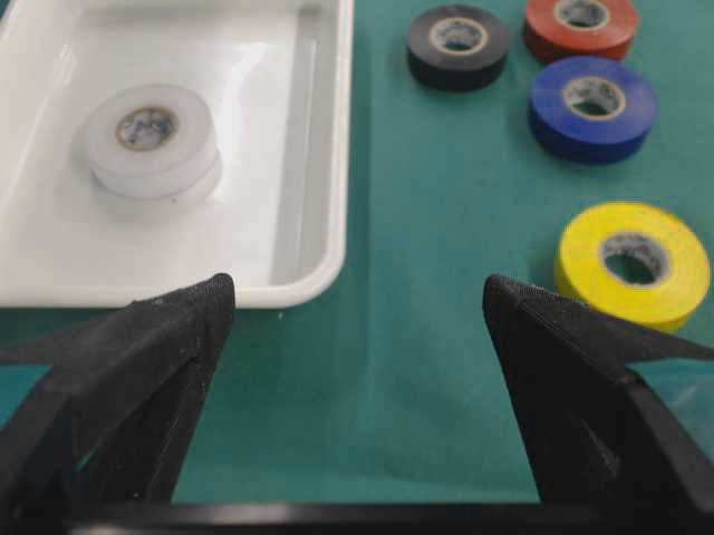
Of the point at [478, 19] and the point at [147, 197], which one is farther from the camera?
point at [478, 19]
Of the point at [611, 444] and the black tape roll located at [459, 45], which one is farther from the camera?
black tape roll located at [459, 45]
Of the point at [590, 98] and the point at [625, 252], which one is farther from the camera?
point at [590, 98]
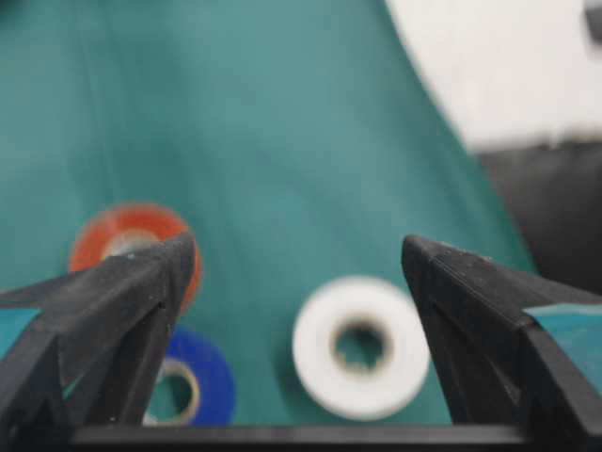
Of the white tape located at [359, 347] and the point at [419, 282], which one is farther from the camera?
white tape located at [359, 347]
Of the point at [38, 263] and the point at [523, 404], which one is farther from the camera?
point at [38, 263]
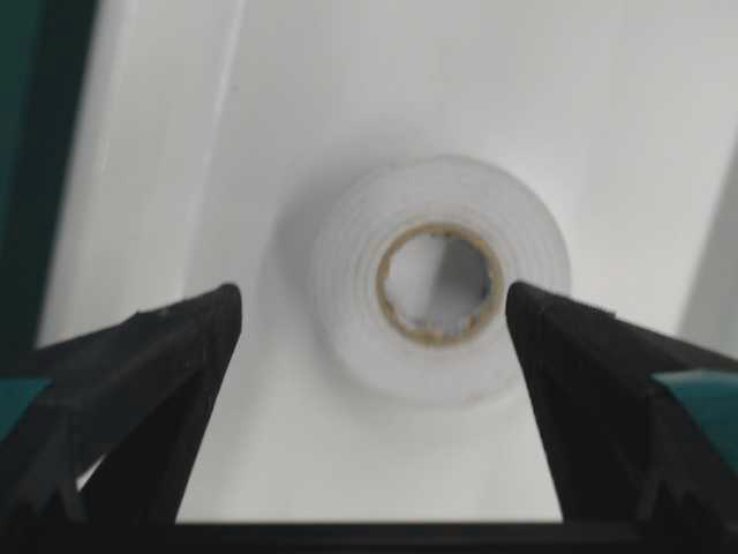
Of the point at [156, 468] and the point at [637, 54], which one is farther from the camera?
point at [637, 54]
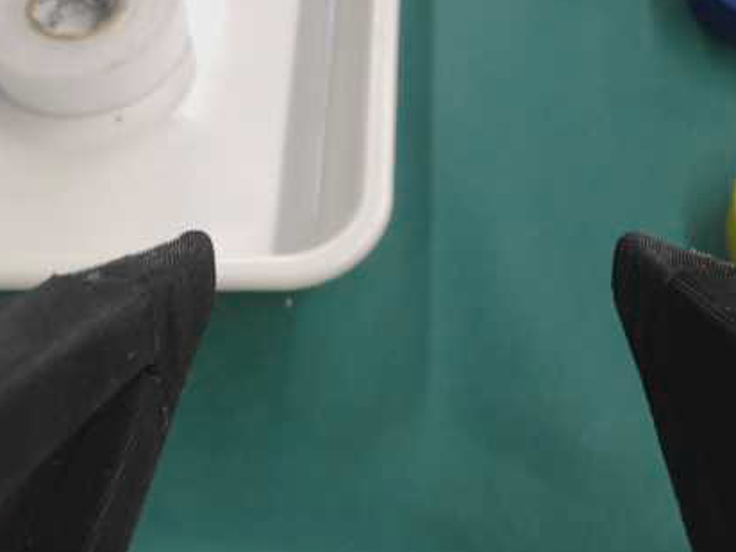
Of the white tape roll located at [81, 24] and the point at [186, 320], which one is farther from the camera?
white tape roll located at [81, 24]
